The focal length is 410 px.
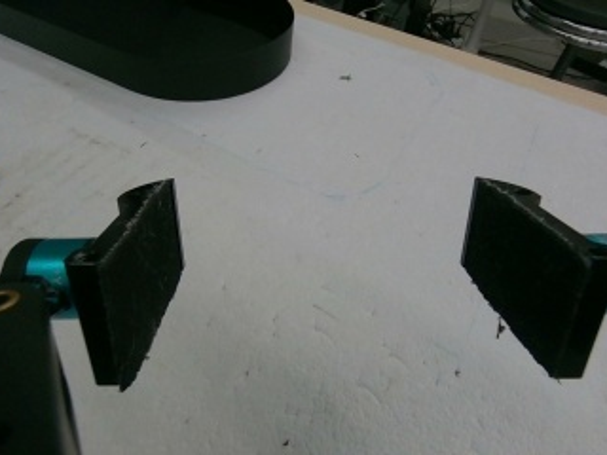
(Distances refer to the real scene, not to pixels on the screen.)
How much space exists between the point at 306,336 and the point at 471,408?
0.229 ft

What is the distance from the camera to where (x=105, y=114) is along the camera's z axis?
0.879 feet

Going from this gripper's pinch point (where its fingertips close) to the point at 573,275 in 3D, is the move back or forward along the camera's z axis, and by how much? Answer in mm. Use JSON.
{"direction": "back", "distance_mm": 35}

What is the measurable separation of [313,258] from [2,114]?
8.92 inches

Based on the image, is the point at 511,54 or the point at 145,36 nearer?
the point at 145,36

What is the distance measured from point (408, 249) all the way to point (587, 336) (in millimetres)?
133

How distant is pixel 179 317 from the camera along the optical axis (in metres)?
0.177

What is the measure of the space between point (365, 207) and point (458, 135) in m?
0.101

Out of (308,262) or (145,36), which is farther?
(145,36)

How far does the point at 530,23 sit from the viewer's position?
856mm

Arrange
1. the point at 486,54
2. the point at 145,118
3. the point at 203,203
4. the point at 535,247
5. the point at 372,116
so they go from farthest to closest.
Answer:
the point at 486,54, the point at 372,116, the point at 145,118, the point at 203,203, the point at 535,247

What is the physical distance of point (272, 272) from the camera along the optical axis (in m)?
0.196

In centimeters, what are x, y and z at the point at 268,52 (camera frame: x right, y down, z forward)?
(-2.5, -12.3, 28.9)

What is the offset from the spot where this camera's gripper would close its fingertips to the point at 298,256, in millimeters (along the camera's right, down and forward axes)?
(-7, 8, 91)

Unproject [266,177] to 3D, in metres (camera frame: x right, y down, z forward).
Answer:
(-0.022, -0.029, 0.240)

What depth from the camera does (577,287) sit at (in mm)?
77

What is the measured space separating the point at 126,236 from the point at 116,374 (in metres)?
0.026

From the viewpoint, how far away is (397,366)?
170mm

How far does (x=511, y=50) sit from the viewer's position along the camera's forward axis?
1795 mm

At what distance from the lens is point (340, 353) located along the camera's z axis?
17.2 cm

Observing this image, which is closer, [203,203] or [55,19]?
[203,203]

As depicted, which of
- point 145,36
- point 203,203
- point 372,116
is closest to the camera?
point 203,203

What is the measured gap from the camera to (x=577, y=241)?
0.080m

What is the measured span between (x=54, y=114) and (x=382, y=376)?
0.840ft

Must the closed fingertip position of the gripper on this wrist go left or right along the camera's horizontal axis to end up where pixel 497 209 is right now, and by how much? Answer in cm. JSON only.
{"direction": "right", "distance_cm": 4.1}

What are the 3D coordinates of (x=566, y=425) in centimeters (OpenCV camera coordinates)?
(10.1, 7.6, 16.1)

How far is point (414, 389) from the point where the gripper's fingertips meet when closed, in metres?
0.087
